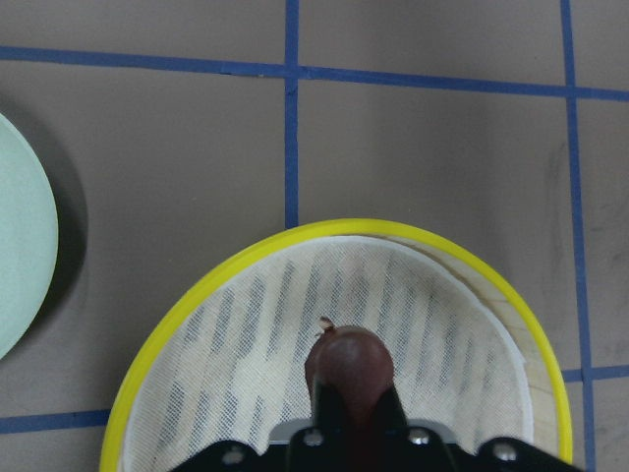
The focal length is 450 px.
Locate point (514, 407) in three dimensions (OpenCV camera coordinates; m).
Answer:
(0.109, 0.096, 0.254)

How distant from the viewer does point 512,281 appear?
14.33 inches

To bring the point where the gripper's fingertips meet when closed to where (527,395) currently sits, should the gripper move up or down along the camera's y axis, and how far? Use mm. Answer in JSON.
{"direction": "down", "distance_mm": 30}

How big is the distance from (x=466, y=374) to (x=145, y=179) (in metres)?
0.24

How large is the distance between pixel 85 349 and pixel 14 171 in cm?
12.2

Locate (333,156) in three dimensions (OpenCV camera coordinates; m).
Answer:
(0.011, -0.059, 0.340)

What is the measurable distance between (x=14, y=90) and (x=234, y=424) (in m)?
0.26

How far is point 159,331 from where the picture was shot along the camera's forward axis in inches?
7.55

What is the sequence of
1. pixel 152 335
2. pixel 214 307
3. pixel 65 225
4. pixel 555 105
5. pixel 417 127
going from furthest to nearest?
pixel 555 105 → pixel 417 127 → pixel 65 225 → pixel 214 307 → pixel 152 335

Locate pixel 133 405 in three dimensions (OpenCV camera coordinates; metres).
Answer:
(-0.079, 0.073, 0.194)

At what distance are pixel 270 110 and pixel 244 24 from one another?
6.6cm

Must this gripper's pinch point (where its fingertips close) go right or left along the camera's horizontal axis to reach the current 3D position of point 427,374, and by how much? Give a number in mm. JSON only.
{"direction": "right", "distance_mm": 48}

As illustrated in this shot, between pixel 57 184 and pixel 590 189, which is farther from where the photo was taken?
pixel 590 189

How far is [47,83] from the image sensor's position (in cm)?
30.2

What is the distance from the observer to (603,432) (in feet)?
1.22

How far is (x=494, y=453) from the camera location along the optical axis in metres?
0.10

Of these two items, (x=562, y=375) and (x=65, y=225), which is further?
(x=562, y=375)

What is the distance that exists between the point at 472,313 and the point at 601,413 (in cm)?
21.7

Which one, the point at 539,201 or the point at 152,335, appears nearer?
the point at 152,335

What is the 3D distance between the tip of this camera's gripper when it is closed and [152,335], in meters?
0.09

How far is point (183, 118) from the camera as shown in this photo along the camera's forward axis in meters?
0.32

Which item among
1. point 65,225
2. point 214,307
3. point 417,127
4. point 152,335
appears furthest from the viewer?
point 417,127

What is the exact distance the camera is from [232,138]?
1.067 feet

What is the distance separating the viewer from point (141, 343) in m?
0.30

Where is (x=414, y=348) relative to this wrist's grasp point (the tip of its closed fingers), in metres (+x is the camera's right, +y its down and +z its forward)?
(0.040, 0.004, 0.089)

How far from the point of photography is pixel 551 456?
0.343ft

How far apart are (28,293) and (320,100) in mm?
234
